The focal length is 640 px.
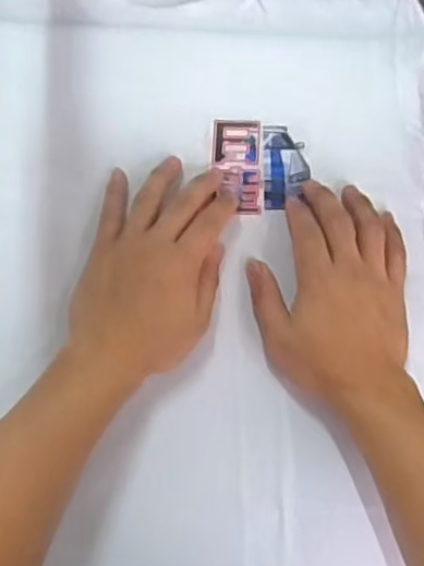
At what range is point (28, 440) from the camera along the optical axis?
36.8 centimetres

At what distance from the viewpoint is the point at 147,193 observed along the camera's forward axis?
0.491 m

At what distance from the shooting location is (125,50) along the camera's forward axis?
21.52 inches

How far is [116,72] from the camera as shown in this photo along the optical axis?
0.537m

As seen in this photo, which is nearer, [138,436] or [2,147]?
[138,436]

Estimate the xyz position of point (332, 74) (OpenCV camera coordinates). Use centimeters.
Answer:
(9.8, -16.5, 55.0)

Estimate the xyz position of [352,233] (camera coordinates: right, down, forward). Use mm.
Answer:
(102, -34, 477)

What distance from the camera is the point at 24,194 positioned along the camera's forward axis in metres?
0.506

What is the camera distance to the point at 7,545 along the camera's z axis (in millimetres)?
332

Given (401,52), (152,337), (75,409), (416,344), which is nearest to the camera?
(75,409)

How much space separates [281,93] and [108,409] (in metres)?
0.296

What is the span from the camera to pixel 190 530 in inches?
17.57

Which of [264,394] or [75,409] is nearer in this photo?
[75,409]

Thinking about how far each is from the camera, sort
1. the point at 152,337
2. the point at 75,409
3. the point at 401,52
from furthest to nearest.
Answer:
the point at 401,52, the point at 152,337, the point at 75,409

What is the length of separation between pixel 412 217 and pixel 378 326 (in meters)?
0.115

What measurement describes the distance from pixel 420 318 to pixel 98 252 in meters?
0.251

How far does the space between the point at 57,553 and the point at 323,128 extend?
1.259 ft

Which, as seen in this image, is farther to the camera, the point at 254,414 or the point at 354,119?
the point at 354,119

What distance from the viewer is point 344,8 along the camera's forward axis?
1.888 ft

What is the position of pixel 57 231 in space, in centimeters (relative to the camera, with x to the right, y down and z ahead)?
(-11.6, -3.7, 49.3)

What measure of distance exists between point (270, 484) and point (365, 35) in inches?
14.71

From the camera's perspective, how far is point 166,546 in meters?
0.442

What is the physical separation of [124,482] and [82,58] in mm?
334
